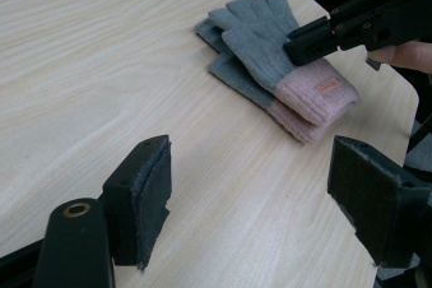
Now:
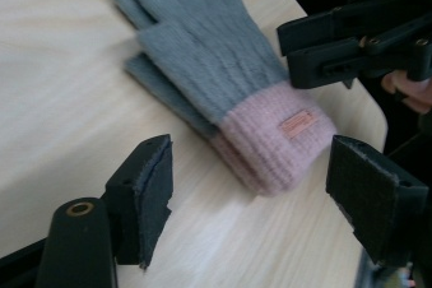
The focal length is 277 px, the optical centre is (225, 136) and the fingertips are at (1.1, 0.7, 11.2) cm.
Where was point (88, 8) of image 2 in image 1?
[184, 38]
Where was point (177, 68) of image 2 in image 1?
[248, 55]
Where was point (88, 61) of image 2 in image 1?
[189, 69]
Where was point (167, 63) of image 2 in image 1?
[242, 52]
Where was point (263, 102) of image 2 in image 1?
[302, 73]
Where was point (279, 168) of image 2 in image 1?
[317, 109]
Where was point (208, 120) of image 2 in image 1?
[267, 90]
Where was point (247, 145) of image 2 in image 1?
[294, 97]
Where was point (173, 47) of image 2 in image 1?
[245, 41]
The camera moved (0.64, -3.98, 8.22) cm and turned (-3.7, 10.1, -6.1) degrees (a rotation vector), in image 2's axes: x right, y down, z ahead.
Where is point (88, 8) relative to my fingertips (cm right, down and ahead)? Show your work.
Match in image 1: (184, 38)
Lens distortion: small
Corrected for the turn = (184, 38) rotated by (3.7, -10.1, 6.1) degrees = (143, 6)
Shift in x = 143 − 88 = 55 px
Pixels from centre = 143 − 225 = -82 px
Depth = (focal length × move right − pixels from centre × move ahead) / shift = (277 × 0.64 − (-82) × 8.22) / 55 = (177.28 − (-674.04)) / 55 = 851.32 / 55 = 15.5 cm
Right of the camera ≈ -7.8 cm
Down from the camera ≈ -7.3 cm
Offset = (right, down, depth) − fingertips = (-7.8, -7.3, 15.5) − (1.1, 0.7, 11.2) = (-8.9, -8.0, 4.3) cm
Would closing now pinch that exact spot? no
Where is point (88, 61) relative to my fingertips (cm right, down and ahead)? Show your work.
Match in image 1: (189, 69)
Lens distortion: small
Corrected for the turn = (189, 69) rotated by (3.7, -10.1, 6.1) degrees = (145, 40)
Shift in x = 145 − 88 = 57 px
Pixels from centre = 145 − 225 = -80 px
Depth = (focal length × move right − pixels from centre × move ahead) / shift = (277 × 0.64 − (-80) × 8.22) / 57 = (177.28 − (-657.6)) / 57 = 834.88 / 57 = 14.6 cm
Right of the camera = (x − centre x) × depth / focal length = (88 − 225) × 14.6 / 277 = -7.2 cm
Down from the camera = (y − centre y) × depth / focal length = (61 − 136) × 14.6 / 277 = -4.0 cm
Offset = (right, down, depth) − fingertips = (-7.2, -4.0, 14.6) − (1.1, 0.7, 11.2) = (-8.3, -4.7, 3.4) cm
Would closing now pinch that exact spot? no
